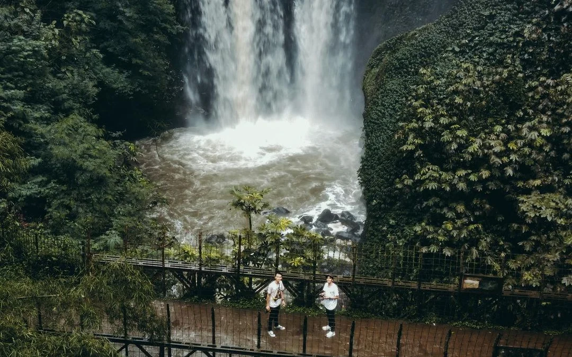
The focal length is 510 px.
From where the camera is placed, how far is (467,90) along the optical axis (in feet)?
48.2

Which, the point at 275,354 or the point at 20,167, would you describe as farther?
the point at 20,167

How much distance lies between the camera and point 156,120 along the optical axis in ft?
84.4

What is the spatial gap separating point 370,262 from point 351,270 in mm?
555

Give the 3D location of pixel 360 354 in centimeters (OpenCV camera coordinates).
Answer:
(143, 335, 977)

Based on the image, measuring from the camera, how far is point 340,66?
2848 centimetres

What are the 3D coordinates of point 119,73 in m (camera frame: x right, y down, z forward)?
(-7.18, -4.52, 22.08)

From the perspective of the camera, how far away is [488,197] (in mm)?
12891

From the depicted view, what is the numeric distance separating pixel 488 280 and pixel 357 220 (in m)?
8.26

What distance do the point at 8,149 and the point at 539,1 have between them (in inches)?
611

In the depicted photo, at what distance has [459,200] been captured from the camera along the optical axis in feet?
42.3

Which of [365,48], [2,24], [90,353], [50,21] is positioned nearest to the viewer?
[90,353]

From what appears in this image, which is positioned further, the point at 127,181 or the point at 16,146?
the point at 127,181

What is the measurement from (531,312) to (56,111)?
50.6 ft

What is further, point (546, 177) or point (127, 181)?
point (127, 181)

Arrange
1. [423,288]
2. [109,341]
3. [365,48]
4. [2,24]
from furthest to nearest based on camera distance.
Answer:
[365,48] > [2,24] > [423,288] > [109,341]

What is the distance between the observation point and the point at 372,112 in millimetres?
17703

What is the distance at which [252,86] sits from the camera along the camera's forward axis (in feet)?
92.0

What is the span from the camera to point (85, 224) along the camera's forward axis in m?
13.8

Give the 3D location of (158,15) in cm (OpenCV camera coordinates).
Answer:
(-574, -737, 2308)

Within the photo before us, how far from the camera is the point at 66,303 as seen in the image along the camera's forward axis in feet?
28.2

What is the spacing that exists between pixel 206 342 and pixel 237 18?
2063 cm

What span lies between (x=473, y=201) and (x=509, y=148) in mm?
1733
